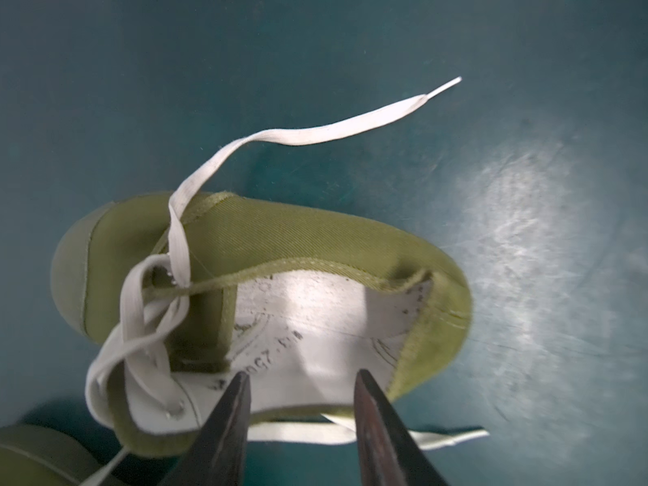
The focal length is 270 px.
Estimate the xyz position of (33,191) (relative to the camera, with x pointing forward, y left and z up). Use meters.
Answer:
(0.209, 0.248, 0.041)

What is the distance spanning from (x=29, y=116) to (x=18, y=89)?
1.07 inches

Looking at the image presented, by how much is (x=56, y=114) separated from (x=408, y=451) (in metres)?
0.318

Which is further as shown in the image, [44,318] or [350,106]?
[44,318]

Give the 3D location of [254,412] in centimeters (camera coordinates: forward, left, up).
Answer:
(12.4, 3.2, -7.2)

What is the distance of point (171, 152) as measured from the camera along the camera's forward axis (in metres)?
0.197

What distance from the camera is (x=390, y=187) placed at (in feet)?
0.588

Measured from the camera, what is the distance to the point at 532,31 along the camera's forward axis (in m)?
0.169

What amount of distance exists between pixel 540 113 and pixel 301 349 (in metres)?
0.189

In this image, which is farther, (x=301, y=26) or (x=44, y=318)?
(x=44, y=318)

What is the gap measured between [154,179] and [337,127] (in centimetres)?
14.3

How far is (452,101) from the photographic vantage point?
175mm

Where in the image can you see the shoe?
(295,235)

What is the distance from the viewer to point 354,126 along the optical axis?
0.591 feet

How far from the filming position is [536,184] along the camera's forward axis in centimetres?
17.0

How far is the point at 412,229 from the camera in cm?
17.8

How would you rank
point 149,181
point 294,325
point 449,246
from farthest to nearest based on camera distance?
point 149,181 → point 449,246 → point 294,325

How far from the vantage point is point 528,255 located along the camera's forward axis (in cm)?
17.0
